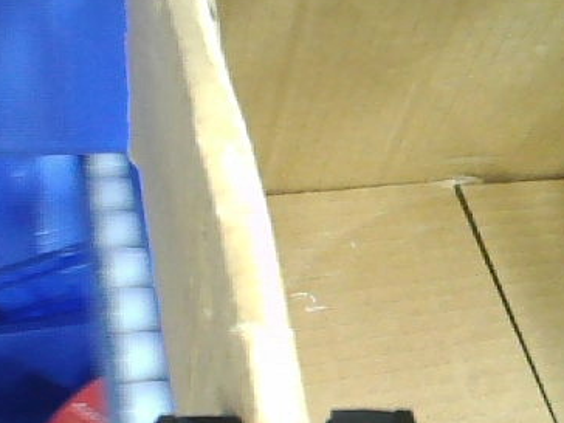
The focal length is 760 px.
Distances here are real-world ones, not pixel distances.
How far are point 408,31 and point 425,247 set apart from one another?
0.114m

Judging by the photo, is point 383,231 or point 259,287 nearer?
point 259,287

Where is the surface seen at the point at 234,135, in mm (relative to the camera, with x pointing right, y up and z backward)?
(-7, 11, -111)

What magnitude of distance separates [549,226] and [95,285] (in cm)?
24.9

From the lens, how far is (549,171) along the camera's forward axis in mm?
396

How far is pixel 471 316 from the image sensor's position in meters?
0.348

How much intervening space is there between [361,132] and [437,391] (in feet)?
0.381

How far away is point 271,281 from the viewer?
107 mm

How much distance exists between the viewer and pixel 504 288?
14.16 inches

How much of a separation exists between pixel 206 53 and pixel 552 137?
0.946 ft

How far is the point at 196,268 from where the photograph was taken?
0.128 meters

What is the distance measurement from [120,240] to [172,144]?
327 millimetres

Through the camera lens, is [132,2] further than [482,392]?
No

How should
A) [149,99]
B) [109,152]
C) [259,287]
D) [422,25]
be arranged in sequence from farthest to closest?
[109,152]
[422,25]
[149,99]
[259,287]

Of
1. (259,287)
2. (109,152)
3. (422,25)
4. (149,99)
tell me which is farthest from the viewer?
(109,152)

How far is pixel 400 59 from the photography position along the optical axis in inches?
12.11

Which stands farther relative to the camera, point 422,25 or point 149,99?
point 422,25

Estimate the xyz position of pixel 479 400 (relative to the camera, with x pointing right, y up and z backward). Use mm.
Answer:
(84, -80, -323)

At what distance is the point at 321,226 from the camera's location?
1.198 feet

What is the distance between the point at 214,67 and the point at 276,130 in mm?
210

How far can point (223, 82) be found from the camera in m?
0.118

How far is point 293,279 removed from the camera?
0.348 m

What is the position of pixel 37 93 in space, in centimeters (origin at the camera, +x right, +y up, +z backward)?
(-16.3, 7.9, -51.5)
